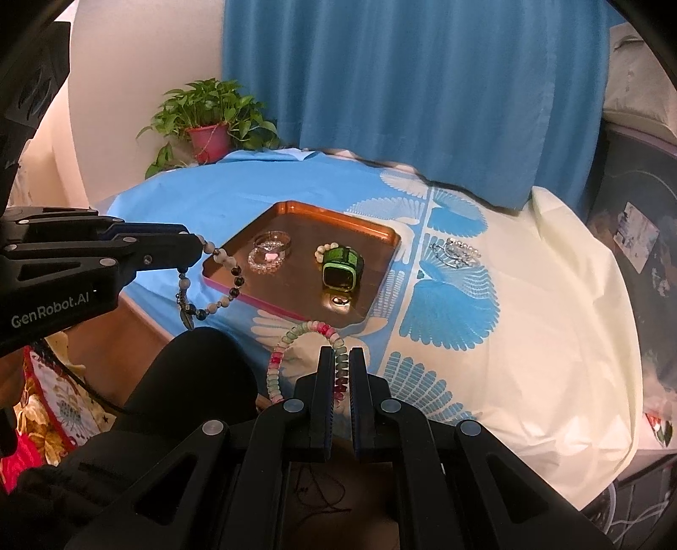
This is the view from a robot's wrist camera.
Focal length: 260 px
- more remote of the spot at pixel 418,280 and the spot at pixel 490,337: the spot at pixel 418,280
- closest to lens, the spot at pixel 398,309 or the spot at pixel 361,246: the spot at pixel 398,309
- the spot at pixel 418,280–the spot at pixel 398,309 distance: 0.075 m
